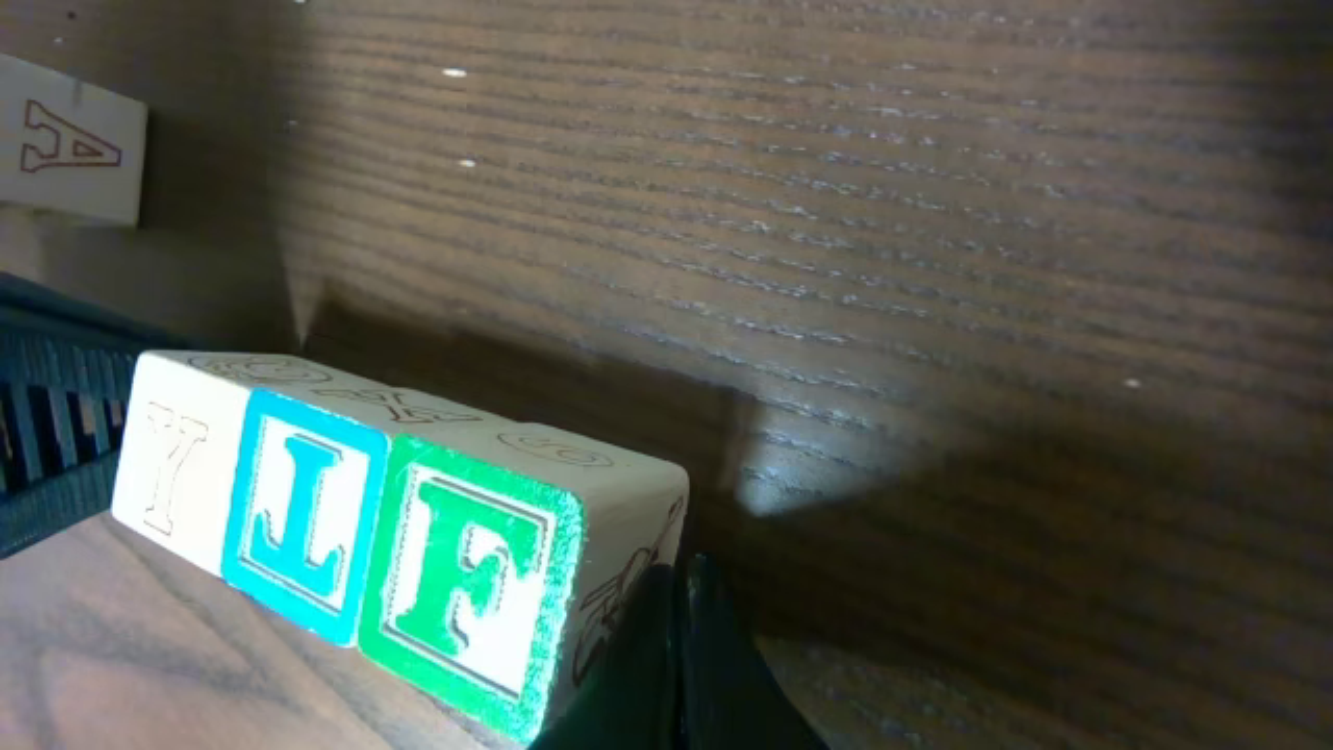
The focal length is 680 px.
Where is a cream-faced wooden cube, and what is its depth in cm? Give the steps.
Pixel: (71, 126)
Endpoints: (62, 210), (75, 79)
Apparent span = √((75 - 62)² + (210 - 79)²) = 132 px
Physical span ≈ 2.9 cm
Distance from the camera = focal length · physical span / apparent span = 680 · 2.9 / 132 = 14.9 cm
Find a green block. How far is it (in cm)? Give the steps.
Pixel: (480, 530)
Endpoints: (444, 701), (493, 466)
Apparent span = √((493 - 444)² + (701 - 466)²) = 240 px
Physical span ≈ 2.9 cm
Distance from the camera = focal length · physical span / apparent span = 680 · 2.9 / 240 = 8.2 cm
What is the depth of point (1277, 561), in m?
0.071
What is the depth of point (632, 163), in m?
0.106
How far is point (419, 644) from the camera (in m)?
0.082
